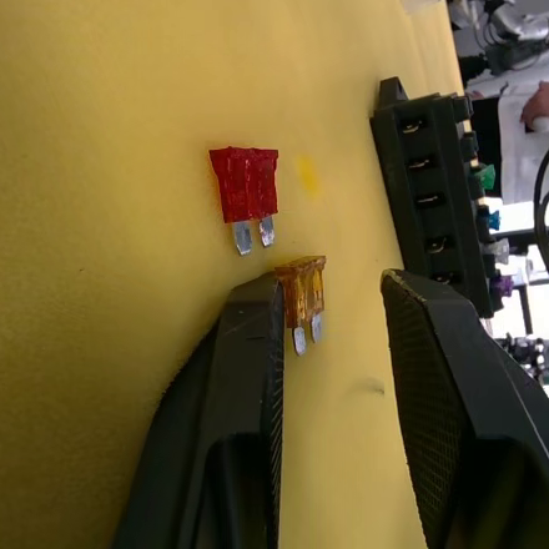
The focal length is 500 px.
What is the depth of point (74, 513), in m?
0.06
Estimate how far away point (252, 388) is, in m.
0.07
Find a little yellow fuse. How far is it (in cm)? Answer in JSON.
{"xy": [300, 277], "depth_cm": 10.3}
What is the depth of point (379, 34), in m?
0.23
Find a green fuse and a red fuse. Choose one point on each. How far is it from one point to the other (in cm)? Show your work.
Green fuse: pixel (485, 175), depth: about 20.1 cm
Red fuse: pixel (243, 169), depth: about 9.2 cm
Difference across the image: about 9.2 cm
Depth difference = 20.1 - 9.2 = 10.9 cm
Distance = sqrt(difference across the image^2 + depth difference^2) = sqrt(9.2^2 + 10.9^2) = 14.3 cm
